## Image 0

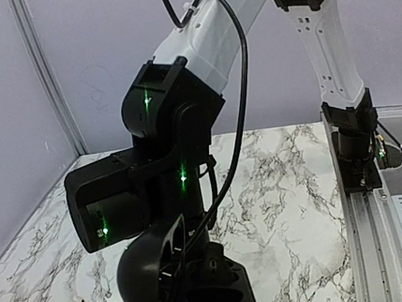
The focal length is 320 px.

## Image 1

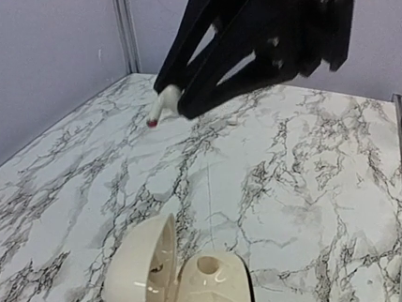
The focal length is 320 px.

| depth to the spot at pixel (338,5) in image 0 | 60.6 cm |
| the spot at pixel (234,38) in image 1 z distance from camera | 15.0 cm |
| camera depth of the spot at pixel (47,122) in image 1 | 70.5 cm |
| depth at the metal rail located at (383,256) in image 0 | 36.7 cm |
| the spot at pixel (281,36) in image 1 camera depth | 15.3 cm |
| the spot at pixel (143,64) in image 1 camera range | 92.9 cm |
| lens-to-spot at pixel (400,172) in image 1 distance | 41.3 cm |
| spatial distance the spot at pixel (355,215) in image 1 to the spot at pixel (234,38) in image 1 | 30.6 cm |
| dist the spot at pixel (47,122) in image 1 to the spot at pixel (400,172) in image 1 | 74.0 cm |
